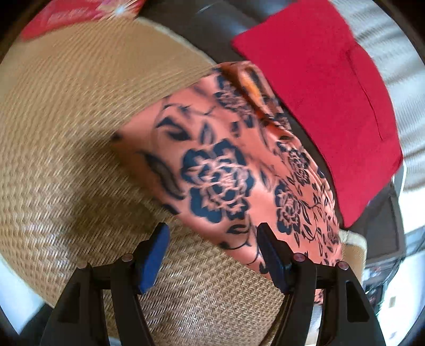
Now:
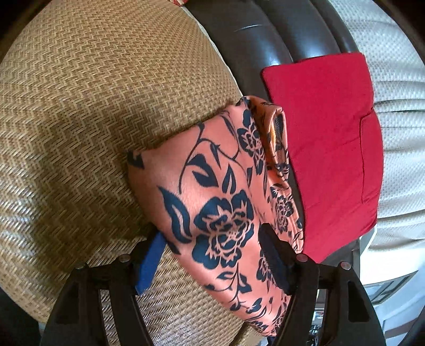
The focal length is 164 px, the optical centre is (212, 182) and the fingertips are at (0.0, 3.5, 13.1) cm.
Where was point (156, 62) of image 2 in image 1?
[124, 69]
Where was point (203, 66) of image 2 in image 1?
[170, 57]
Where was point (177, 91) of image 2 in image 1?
[147, 82]
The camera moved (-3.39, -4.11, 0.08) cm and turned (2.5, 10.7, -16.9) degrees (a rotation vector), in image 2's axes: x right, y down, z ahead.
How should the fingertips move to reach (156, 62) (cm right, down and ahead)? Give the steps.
In image 1: (124, 69)
Lens distortion: too large to triangulate
Estimated depth ≈ 14.0 cm
Right of the camera ≈ -6.3 cm
Down from the camera ≈ -13.6 cm
Offset = (right, down, depth) - fingertips = (-6.3, -13.6, 14.0) - (0.0, 3.5, 13.1) = (-6.3, -17.1, 0.9) cm
Would the fingertips close on that exact spot? no
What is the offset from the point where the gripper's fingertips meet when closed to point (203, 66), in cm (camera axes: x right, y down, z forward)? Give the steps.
In image 1: (170, 57)
Lens distortion: large, but it has little effect on this depth
Without the rotation = (170, 57) rotated by (-2.5, -10.7, 16.9) degrees = (177, 51)
Shift in x = 177 - 203 = -26 px
Pixels from centre = 177 - 212 = -35 px
Depth = (focal length * move right - pixels from centre * move ahead) / shift = (164 * (-3.39) - (-35) * 0.08) / (-26) = (-555.96 - (-2.8)) / (-26) = -553.16 / (-26) = 21.3 cm
Right of the camera ≈ -1.4 cm
Down from the camera ≈ -18.5 cm
Offset = (right, down, depth) - fingertips = (-1.4, -18.5, 21.3) - (0.0, 3.5, 13.1) = (-1.4, -22.0, 8.2) cm
Would the fingertips close on that exact spot? no
